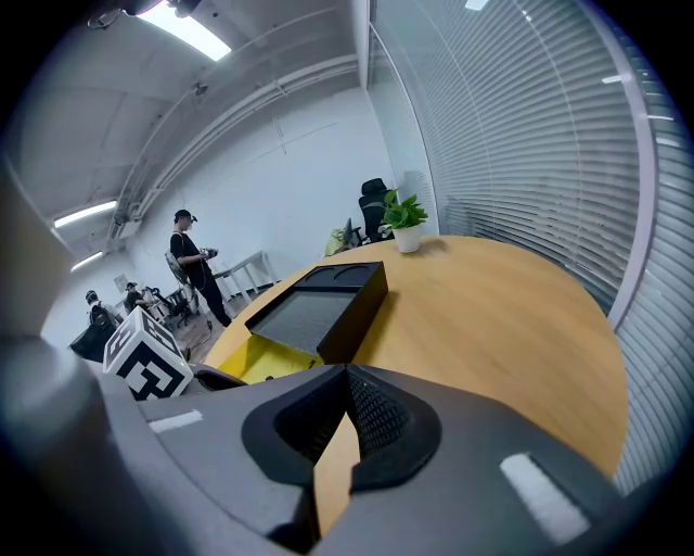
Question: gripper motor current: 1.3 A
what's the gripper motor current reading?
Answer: The gripper motor current reads 1.3 A.

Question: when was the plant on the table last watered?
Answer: I can't tell from the photo when the plant was last watered.

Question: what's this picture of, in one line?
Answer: A fisheye view from a gripper over a wooden table in an office-like room, with an open black box, a potted plant and people in the background.

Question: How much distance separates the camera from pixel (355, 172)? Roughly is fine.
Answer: 202 cm

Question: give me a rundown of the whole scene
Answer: A gripper with dark textured fingers is pointed at a rounded wooden table holding an open black box and a leafy green plant in a white pot. A cube with black and white marker patterns is at the left, and a wall with closed blinds is on the right. In the background, a person in dark clothes and a cap is standing, with more people further back.

